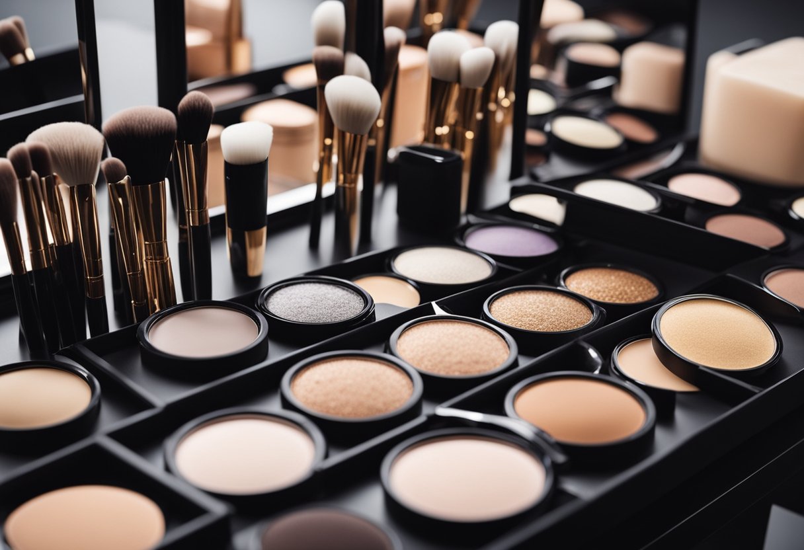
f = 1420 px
- Checking: how far is the brush ferrule at [88, 236] from my camera right now?
- roughly 62.1cm
- The purple eyeshadow at [510, 241] — depth?
- roughly 76.4cm
- Report the depth value at the round eyeshadow pan at [466, 478].
- roughly 55.8cm
- From the viewpoint of this shot, is the black plastic container at [203, 363] under 50cm away?
- nope
- How far off is the makeup brush at [82, 203] from whoever took this picture?
- roughly 61.2cm
- Give the range difference of the spot at [633, 104] relative to the spot at [348, 96].
- roughly 27.7cm
- Is the spot at [297, 330] set back farther from the camera than the spot at [488, 242]?
- nope
